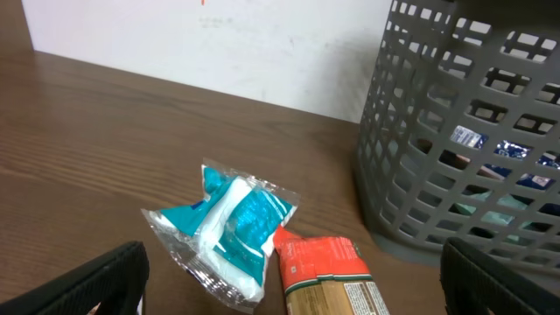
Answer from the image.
How would you describe where the red-orange pack is, relative to the fingers, on all three gripper axes?
4 cm to the right / 13 cm down / 9 cm forward
You're looking through the wrist camera. How would you move to aim straight at the dark grey lattice basket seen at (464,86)?
13 cm to the right / 3 cm up
How much farther forward along the tool axis is the dark grey lattice basket than the fingertips?
13 cm
